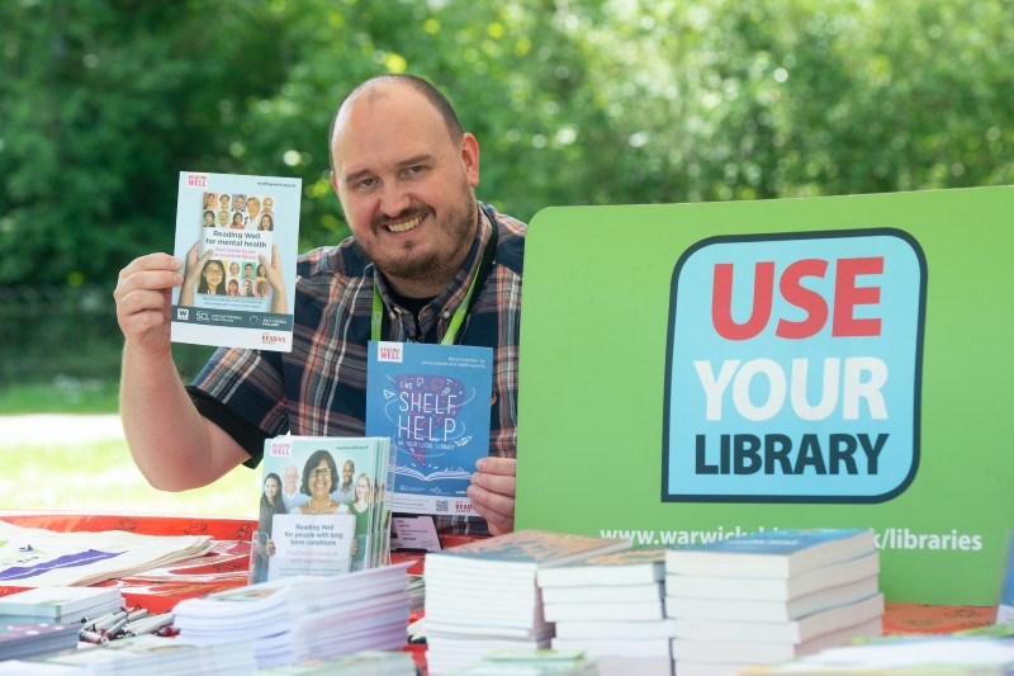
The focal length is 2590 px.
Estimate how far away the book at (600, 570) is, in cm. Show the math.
Edge pixels: (538, 571), (664, 565)
Real size ≈ 12.4 cm
Apparent size = √((664 − 538)² + (571 − 565)²) = 126 px
Depth = focal length × real size ÷ apparent size = 2590 × 12.4 ÷ 126 = 254.9 cm
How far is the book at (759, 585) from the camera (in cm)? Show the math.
Edge pixels: (666, 593), (877, 573)
Real size ≈ 20.5 cm
Apparent size = √((877 − 666)² + (593 − 573)²) = 212 px
Depth = focal length × real size ÷ apparent size = 2590 × 20.5 ÷ 212 = 250.4 cm
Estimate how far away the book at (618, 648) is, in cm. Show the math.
Edge pixels: (552, 646), (670, 646)
Real size ≈ 11.5 cm
Apparent size = 670 − 552 = 118 px
Depth = focal length × real size ÷ apparent size = 2590 × 11.5 ÷ 118 = 252.4 cm
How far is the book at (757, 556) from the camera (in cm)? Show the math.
Edge pixels: (665, 558), (875, 551)
Real size ≈ 20.4 cm
Apparent size = √((875 − 665)² + (558 − 551)²) = 210 px
Depth = focal length × real size ÷ apparent size = 2590 × 20.4 ÷ 210 = 251.6 cm
